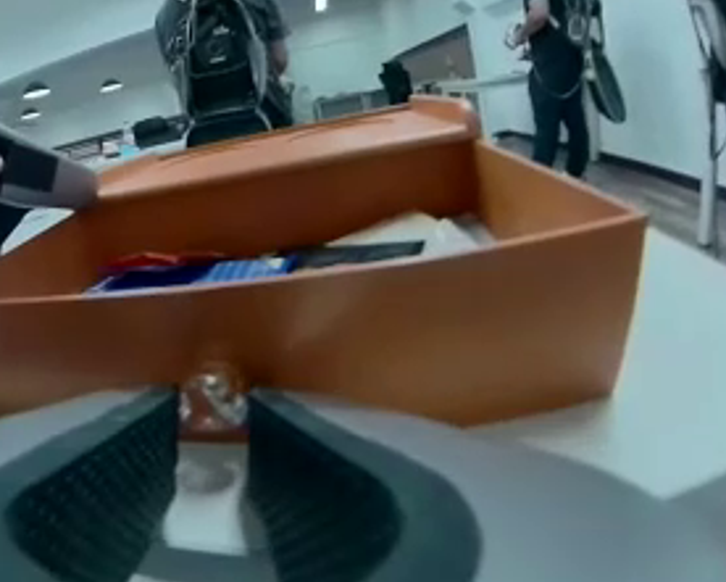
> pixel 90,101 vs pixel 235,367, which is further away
pixel 90,101
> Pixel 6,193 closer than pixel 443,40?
yes
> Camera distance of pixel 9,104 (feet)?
12 ft
